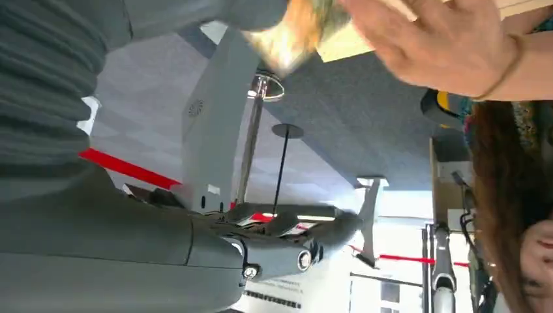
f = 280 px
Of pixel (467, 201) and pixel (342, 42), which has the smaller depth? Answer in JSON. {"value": "pixel (342, 42)"}
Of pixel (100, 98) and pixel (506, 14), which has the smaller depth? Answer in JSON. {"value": "pixel (506, 14)"}
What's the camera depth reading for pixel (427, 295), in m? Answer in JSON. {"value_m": 4.80}
